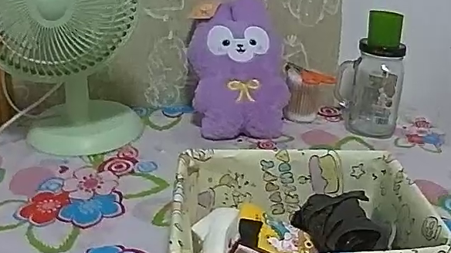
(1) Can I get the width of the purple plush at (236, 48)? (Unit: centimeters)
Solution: 12.6 centimeters
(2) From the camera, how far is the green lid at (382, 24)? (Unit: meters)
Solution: 0.633 meters
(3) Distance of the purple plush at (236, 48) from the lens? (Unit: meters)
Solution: 0.666 meters
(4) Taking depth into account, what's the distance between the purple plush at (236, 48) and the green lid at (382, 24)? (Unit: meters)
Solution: 0.213 meters
